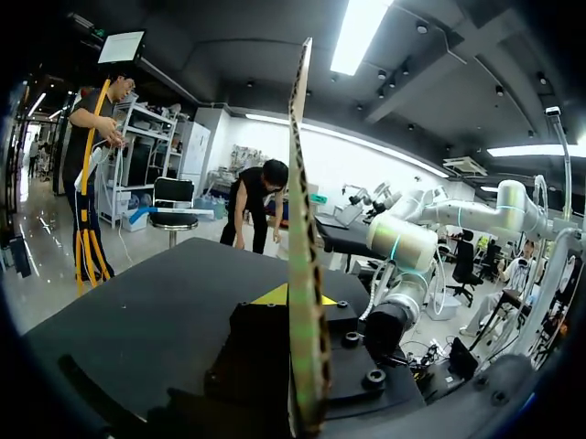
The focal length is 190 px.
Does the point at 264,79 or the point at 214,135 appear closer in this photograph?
the point at 264,79

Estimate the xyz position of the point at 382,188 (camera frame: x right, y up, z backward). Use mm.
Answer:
(1045, 310, -2130)

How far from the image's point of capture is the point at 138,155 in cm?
215.5

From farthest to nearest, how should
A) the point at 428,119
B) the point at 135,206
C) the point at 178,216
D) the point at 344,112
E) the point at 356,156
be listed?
the point at 356,156 → the point at 344,112 → the point at 428,119 → the point at 135,206 → the point at 178,216

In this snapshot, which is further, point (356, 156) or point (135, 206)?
point (356, 156)

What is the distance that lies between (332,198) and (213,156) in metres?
3.16

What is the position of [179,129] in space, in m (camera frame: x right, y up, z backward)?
(-2.395, 1.774, -3.211)

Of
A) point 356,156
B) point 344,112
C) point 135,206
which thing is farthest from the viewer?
point 356,156

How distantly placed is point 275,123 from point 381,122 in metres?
2.75

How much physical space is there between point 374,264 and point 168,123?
3.92 meters

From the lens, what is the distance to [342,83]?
3.13m

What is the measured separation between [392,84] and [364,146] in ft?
7.75

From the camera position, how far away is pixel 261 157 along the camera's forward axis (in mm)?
4704

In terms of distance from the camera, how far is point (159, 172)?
9.295 feet

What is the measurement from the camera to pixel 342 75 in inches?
111.26

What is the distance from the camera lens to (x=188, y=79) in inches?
110.77

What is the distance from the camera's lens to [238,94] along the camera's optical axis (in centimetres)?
406.3

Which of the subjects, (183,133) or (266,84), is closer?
(183,133)

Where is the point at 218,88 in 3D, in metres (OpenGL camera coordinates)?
(-1.924, 3.204, -3.852)

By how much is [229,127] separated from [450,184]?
7.07 metres

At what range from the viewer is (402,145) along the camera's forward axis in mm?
4276

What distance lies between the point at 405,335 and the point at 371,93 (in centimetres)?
413.3

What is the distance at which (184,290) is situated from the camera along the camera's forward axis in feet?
1.23
